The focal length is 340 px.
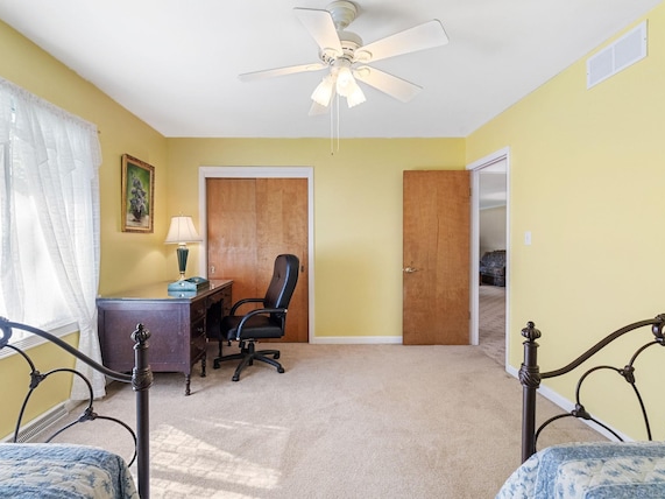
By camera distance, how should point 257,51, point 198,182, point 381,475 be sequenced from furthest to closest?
point 198,182, point 257,51, point 381,475

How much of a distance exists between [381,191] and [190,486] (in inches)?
126

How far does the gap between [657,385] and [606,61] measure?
1854 millimetres

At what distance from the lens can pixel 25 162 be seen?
1.84 meters

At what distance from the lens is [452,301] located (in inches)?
152

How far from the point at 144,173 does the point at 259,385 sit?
2.28 meters

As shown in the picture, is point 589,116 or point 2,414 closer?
point 2,414

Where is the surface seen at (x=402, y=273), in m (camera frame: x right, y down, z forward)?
(0.80, 0.27, 3.93)

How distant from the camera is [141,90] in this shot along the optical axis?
259 cm

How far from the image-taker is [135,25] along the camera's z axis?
1802 mm

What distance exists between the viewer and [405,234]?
12.6 ft

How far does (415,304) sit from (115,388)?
296 centimetres

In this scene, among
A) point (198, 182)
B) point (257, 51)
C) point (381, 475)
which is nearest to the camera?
point (381, 475)

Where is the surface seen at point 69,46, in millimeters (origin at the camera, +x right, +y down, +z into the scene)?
(-1596, -1231, 1970)

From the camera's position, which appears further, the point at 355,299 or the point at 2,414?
the point at 355,299

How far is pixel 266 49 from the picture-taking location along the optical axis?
2087 mm

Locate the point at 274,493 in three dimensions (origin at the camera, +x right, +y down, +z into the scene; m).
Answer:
(-0.28, 1.15, 1.57)

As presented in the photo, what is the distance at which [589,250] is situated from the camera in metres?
2.26

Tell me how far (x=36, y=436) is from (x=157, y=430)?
70cm

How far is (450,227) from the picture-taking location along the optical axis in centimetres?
384

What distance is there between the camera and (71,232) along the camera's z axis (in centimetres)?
219

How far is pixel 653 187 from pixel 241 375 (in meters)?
3.06

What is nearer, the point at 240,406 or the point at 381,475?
the point at 381,475
